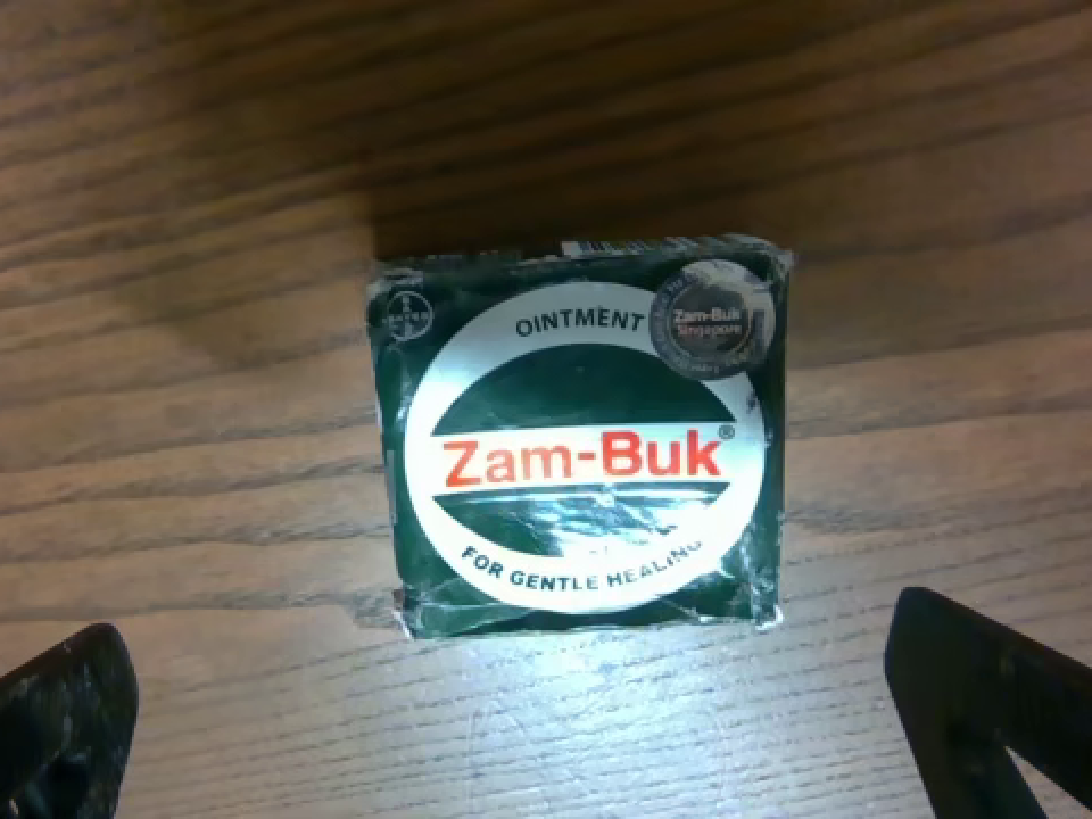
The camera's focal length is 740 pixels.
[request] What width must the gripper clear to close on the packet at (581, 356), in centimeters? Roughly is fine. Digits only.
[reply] 6
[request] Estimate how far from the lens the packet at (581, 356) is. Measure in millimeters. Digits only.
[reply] 111
